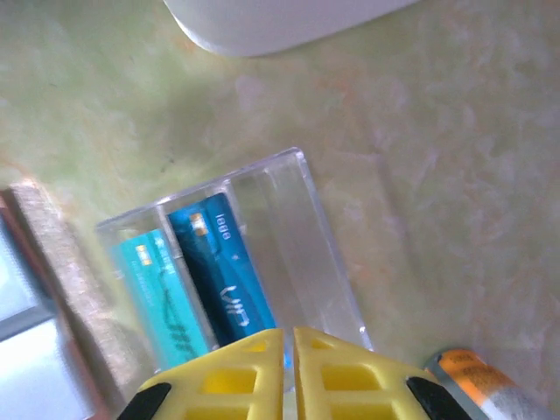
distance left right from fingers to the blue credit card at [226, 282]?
2.9 centimeters left

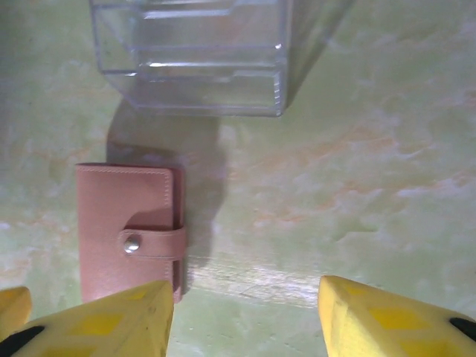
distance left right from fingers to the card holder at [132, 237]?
7.4 centimeters left

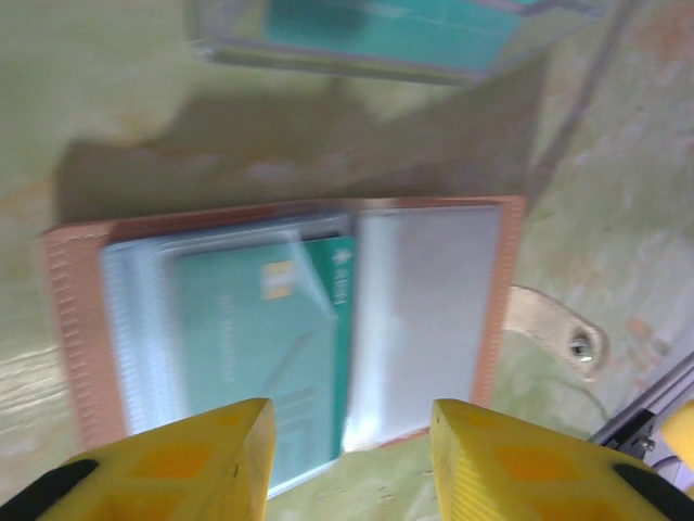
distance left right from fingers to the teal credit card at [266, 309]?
2.5 centimeters left

